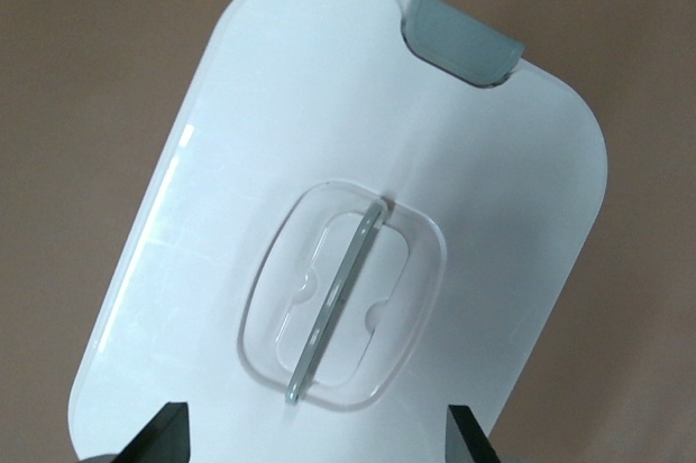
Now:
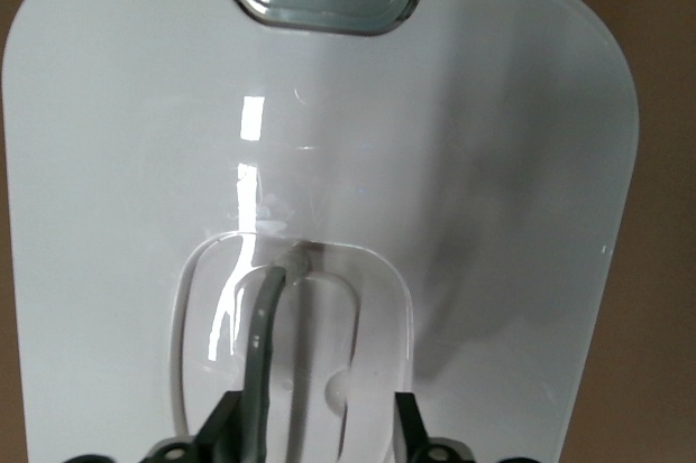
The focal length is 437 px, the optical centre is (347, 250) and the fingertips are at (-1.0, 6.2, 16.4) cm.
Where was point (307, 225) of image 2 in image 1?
[394, 190]
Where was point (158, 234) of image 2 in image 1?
[287, 165]
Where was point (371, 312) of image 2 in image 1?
[414, 265]
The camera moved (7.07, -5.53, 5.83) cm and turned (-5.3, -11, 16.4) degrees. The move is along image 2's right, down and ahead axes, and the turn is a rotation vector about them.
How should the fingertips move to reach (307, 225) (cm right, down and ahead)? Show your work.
Same point in image 1: (394, 190)
Lens distortion: small
Corrected for the turn = (394, 190) rotated by (5.3, 11, -16.4) degrees = (456, 122)
Shift in x = 456 − 307 = 149 px
Pixels from centre = 456 − 347 = 109 px
Depth = (focal length × move right − pixels from centre × move ahead) ÷ shift = (437 × 7.07 − 109 × 5.83) ÷ 149 = (3089.59 − 635.47) ÷ 149 = 2454.12 ÷ 149 = 16.5 cm
Right of the camera = (x − centre x) × depth ÷ focal length = (307 − 347) × 16.5 ÷ 437 = -1.5 cm
Down from the camera = (y − centre y) × depth ÷ focal length = (225 − 250) × 16.5 ÷ 437 = -0.9 cm
Offset = (right, down, depth) − fingertips = (-1.5, -0.9, 16.5) − (-1.0, 6.2, 16.4) = (-0.5, -7.1, 0.1) cm
Between the fingers? no
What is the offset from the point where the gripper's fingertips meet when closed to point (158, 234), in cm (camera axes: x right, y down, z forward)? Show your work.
Same point in image 1: (287, 165)
Lens distortion: small
Corrected for the turn = (287, 165) rotated by (5.3, 11, -16.4) degrees = (342, 133)
Shift in x = 342 − 158 = 184 px
Pixels from centre = 342 − 347 = -5 px
Depth = (focal length × move right − pixels from centre × move ahead) ÷ shift = (437 × 7.07 − (-5) × 5.83) ÷ 184 = (3089.59 − (-29.15)) ÷ 184 = 3118.74 ÷ 184 = 16.9 cm
Right of the camera = (x − centre x) × depth ÷ focal length = (158 − 347) × 16.9 ÷ 437 = -7.3 cm
Down from the camera = (y − centre y) × depth ÷ focal length = (234 − 250) × 16.9 ÷ 437 = -0.6 cm
Offset = (right, down, depth) − fingertips = (-7.3, -0.6, 16.9) − (-1.0, 6.2, 16.4) = (-6.3, -6.8, 0.5) cm
Between the fingers? no
